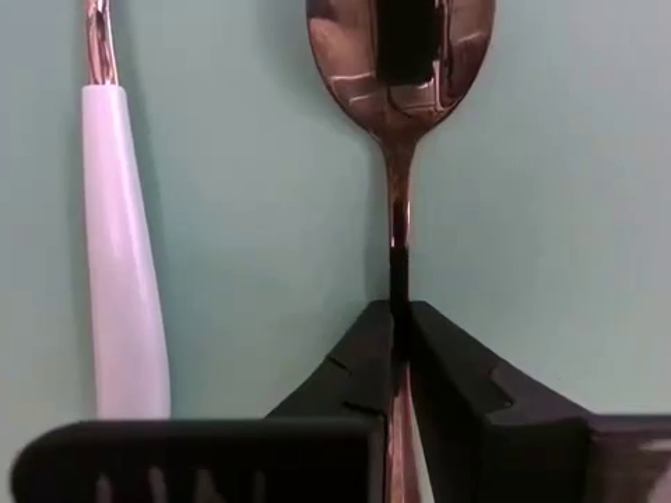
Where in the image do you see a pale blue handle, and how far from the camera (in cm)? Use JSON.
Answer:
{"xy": [123, 280], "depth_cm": 10.2}

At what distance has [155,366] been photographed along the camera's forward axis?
0.345ft

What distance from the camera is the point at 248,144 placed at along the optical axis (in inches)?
3.99

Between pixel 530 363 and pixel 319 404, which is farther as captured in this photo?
pixel 530 363

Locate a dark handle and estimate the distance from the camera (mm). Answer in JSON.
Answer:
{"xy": [400, 56], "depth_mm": 92}

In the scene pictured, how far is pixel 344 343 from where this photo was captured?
3.22 inches

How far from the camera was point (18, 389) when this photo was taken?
0.113m

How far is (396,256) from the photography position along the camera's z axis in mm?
102

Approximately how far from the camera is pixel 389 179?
100 mm

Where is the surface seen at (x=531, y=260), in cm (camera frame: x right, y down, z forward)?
(4.5, 0.2, 10.2)

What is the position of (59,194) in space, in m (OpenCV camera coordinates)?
(-0.061, -0.013, 0.105)

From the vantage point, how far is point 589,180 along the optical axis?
9.8 cm

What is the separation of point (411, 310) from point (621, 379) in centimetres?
5.6

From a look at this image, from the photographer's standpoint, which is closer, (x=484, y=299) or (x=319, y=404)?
(x=319, y=404)

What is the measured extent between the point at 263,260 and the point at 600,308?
79 millimetres

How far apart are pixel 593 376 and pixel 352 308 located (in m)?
0.060

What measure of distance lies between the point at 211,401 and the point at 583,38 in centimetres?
11.8

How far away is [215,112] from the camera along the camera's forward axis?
0.331ft
